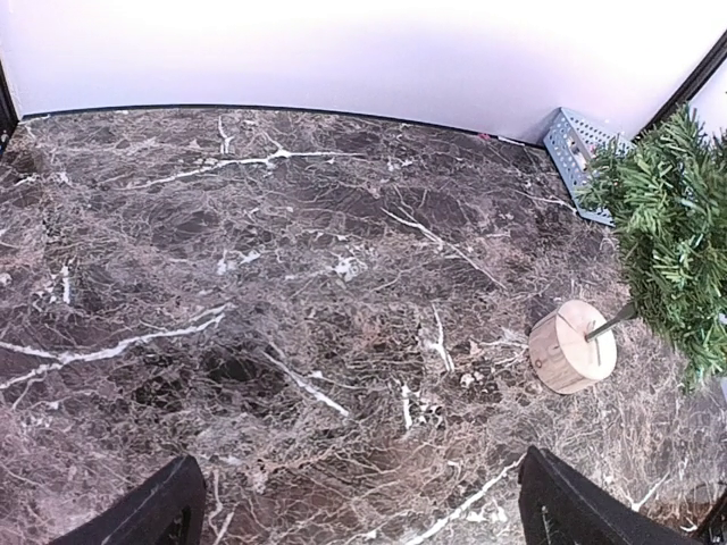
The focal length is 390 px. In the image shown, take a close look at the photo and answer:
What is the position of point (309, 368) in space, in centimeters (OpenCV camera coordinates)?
(-3.7, 7.8, 31.4)

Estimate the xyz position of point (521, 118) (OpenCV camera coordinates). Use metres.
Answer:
(0.300, -0.278, 0.615)

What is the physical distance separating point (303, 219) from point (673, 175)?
12.96 inches

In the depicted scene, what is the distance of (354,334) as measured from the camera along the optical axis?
34.3cm

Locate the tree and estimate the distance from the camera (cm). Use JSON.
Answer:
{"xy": [671, 227], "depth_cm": 19.1}

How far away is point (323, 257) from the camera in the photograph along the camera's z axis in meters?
0.376

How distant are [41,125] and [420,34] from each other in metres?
0.505

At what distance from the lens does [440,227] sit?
0.445m

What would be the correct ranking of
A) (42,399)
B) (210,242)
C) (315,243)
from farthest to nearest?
(315,243) > (210,242) > (42,399)

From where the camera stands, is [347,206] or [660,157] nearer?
[660,157]

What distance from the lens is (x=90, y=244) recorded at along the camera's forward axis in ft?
1.003

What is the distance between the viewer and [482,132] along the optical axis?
63.4cm

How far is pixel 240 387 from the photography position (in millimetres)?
289

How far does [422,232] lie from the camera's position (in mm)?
432

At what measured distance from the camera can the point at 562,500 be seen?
0.068 meters

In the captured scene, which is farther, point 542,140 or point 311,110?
point 542,140

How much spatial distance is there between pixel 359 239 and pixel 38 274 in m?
0.321

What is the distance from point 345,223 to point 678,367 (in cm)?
58.0
